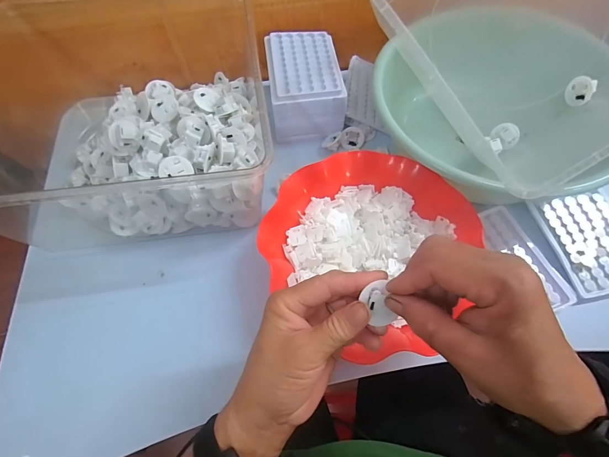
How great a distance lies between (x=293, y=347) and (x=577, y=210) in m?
0.396

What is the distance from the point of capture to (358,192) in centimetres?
39.5

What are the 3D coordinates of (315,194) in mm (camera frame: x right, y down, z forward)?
(13, -41, 387)

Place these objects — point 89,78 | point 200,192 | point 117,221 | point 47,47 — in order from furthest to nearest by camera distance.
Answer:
point 89,78, point 47,47, point 117,221, point 200,192

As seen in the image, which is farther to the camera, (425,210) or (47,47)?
(47,47)

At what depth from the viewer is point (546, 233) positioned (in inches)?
15.16

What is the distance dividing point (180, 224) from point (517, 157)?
430 millimetres

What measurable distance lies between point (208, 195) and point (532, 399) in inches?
11.91

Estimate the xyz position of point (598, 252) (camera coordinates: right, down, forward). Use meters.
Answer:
(0.336, 0.027, 0.371)

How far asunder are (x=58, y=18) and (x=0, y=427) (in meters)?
0.478

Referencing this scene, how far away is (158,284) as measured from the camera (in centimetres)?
37.5

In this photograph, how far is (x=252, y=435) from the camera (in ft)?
0.706

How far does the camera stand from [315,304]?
0.233 metres

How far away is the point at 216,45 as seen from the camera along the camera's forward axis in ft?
1.600

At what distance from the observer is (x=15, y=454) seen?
0.294 m

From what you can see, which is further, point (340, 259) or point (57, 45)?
point (57, 45)

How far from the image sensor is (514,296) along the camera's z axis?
0.528ft

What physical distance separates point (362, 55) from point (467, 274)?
455mm

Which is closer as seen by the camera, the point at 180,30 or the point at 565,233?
the point at 565,233

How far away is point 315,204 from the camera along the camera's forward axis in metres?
0.385

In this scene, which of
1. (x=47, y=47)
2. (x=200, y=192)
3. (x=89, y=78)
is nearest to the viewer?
(x=200, y=192)

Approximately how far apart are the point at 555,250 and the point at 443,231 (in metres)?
0.140

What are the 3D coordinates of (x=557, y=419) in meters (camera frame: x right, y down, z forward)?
(0.130, 0.099, 0.167)
